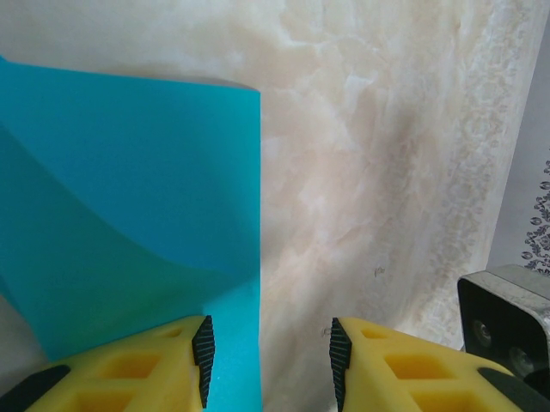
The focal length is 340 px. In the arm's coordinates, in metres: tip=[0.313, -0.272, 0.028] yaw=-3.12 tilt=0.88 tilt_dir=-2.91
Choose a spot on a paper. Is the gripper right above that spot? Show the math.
Paper: pixel (131, 173)
Where the gripper would land: (231, 309)
Error right in the image ≈ -0.026 m
Error up in the image ≈ 0.046 m
Image right, in the arm's axes = (cos(yaw), sin(yaw)) = (cos(-3.12), sin(-3.12)) = (-1.000, -0.022)
Image up, in the arm's axes = (-sin(yaw), cos(yaw)) = (0.022, -1.000)
Move = error right × image right + error up × image up = -0.026 × (-1.000, -0.022) + 0.046 × (0.022, -1.000) = (0.027, -0.045) m
Target = tip + move = (0.313, -0.272) + (0.027, -0.045) = (0.340, -0.317) m
Length of the move = √(0.027² + (-0.045)²) = 0.052 m
Lined up (within 0.02 m)? 0.052 ≥ 0.02, so no
